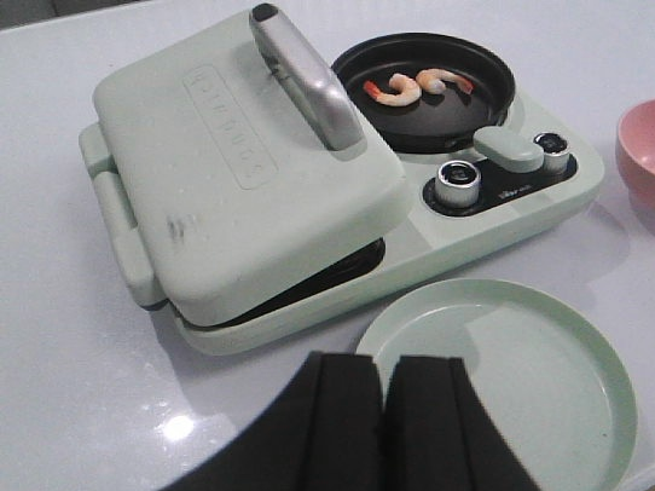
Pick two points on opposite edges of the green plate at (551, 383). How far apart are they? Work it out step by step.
Physical size ≈ 17.8 cm
Opposite edges: (407, 294), (629, 459)
Size in the image = √((629 - 407)² + (459 - 294)²) = 277 px
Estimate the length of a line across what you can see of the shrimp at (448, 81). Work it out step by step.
Physical size ≈ 4.9 cm
Opposite edges: (417, 81), (469, 81)
Size in the image = 469 - 417 = 52 px
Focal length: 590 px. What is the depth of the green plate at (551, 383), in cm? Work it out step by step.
Distance from the camera = focal length × physical size / size in the image = 590 × 17.8 / 277 = 37.9 cm
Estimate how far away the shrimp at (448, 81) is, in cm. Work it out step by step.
Distance from the camera = focal length × physical size / size in the image = 590 × 4.9 / 52 = 55.6 cm
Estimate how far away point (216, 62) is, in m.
0.455
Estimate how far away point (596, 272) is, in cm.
48.1
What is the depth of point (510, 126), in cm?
50.9
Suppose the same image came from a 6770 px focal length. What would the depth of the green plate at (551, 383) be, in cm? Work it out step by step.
Distance from the camera = focal length × physical size / size in the image = 6770 × 17.8 / 277 = 435.0 cm
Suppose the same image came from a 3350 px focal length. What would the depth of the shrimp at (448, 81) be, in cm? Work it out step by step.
Distance from the camera = focal length × physical size / size in the image = 3350 × 4.9 / 52 = 315.7 cm
